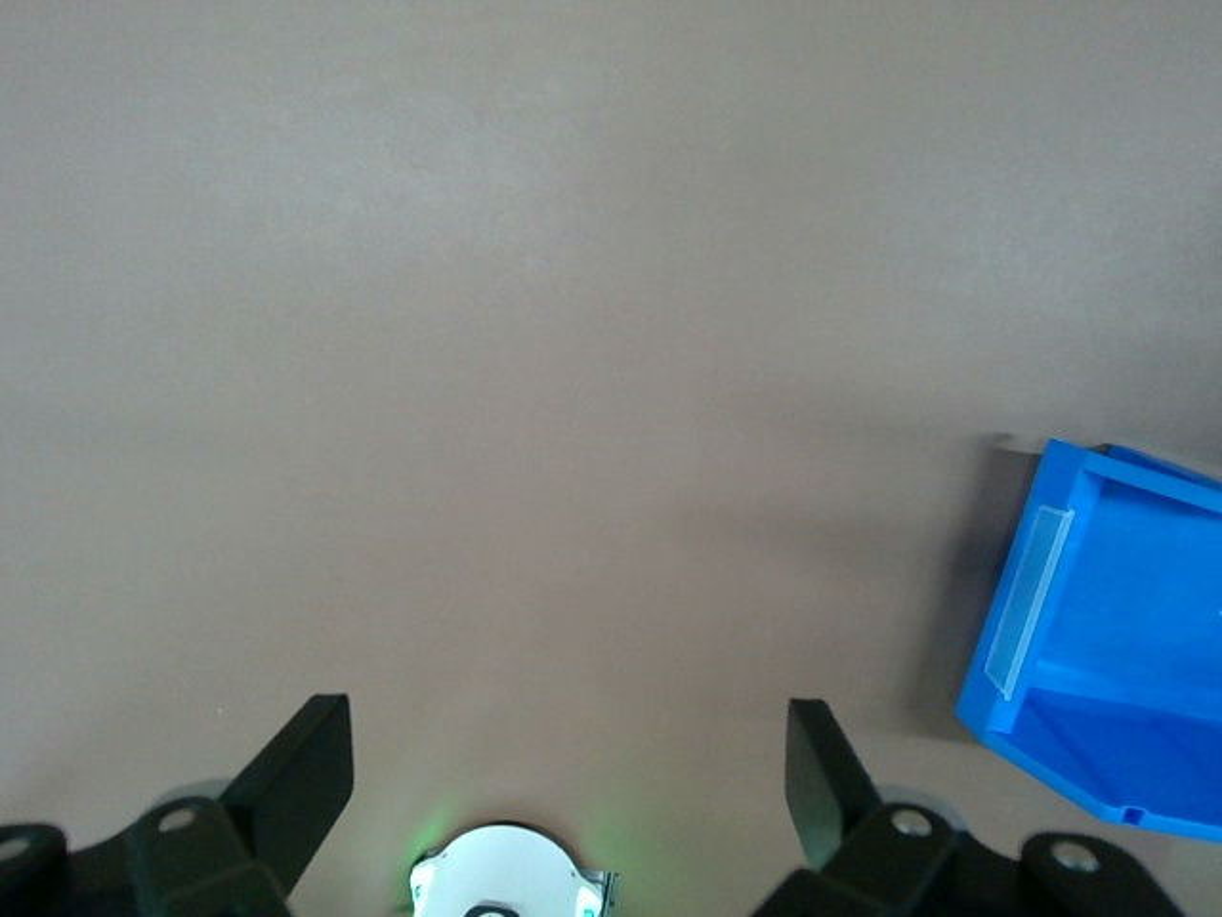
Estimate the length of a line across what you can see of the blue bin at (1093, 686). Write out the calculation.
Physical span ≈ 25.5 cm
Edges: (1089, 451), (1089, 810)
Span in the image = 810 − 451 = 359 px
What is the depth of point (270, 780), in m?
0.117
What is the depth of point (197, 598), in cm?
66.5
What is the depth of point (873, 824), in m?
0.107
